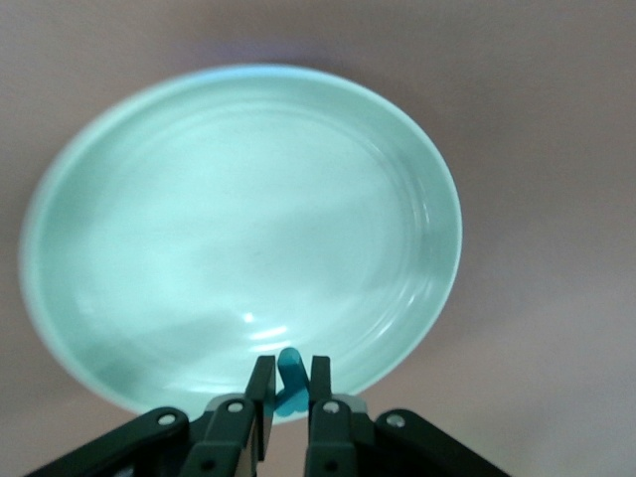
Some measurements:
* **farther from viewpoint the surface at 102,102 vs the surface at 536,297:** The surface at 536,297
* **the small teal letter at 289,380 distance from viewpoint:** 0.15 metres
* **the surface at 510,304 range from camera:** 0.26 metres
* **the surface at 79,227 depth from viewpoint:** 0.16 metres
